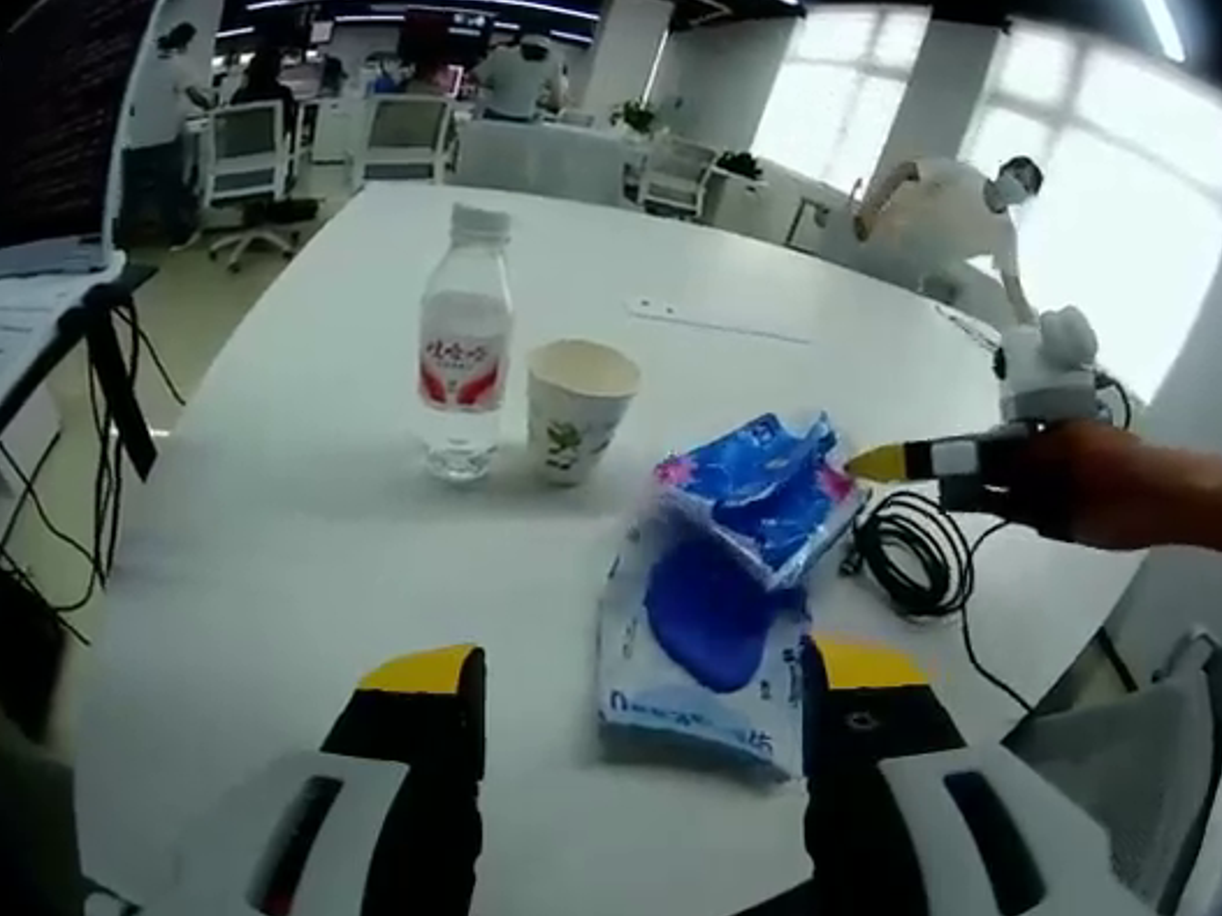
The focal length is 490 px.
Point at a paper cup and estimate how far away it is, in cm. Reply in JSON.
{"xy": [580, 406], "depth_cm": 28.8}
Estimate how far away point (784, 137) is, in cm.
364.3
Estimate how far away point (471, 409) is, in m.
0.271
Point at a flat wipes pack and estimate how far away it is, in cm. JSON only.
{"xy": [692, 650], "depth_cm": 24.2}
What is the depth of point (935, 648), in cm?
29.8
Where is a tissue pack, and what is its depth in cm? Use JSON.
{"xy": [764, 492], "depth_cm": 28.4}
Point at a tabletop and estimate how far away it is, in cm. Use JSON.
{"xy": [237, 557], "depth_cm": 20.3}
